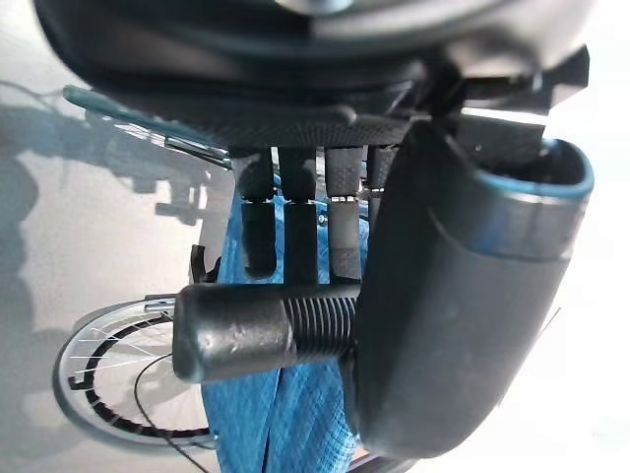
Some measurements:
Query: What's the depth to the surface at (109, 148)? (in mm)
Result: 652
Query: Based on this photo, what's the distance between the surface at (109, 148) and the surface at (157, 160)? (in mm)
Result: 92
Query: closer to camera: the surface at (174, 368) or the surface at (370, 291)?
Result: surface at (370, 291)
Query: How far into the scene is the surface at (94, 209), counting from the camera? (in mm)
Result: 674
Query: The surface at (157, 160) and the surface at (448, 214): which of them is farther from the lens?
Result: surface at (157, 160)
